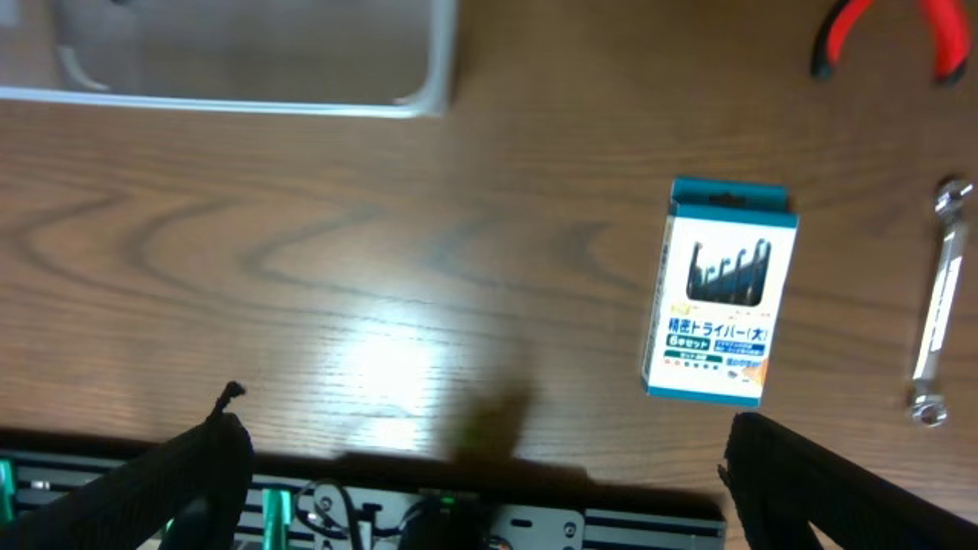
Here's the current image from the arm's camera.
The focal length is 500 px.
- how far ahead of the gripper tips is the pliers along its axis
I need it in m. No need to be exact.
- Approx. 0.26 m.
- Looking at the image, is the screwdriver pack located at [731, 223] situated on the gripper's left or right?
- Right, as far as I can tell.
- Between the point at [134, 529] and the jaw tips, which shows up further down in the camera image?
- The point at [134, 529] is further down in the camera image.
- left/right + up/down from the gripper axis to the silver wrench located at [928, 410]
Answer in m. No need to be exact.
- The alignment correction needed for the silver wrench located at [928, 410] in the gripper frame is 0.30 m right and 0.15 m down.
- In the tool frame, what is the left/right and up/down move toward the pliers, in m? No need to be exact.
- The move is 0.28 m right and 0.08 m up.
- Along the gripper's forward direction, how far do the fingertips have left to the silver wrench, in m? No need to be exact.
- Roughly 0.20 m ahead of the tips.
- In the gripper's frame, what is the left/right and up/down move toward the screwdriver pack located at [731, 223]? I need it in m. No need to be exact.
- The sideways and vertical offset from the gripper's axis to the screwdriver pack located at [731, 223] is 0.16 m right and 0.03 m down.
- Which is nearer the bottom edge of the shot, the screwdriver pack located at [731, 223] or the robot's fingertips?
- The robot's fingertips are nearer the bottom of the shot than the screwdriver pack located at [731, 223].
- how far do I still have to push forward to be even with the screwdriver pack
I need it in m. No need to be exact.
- 0.23 m forward.
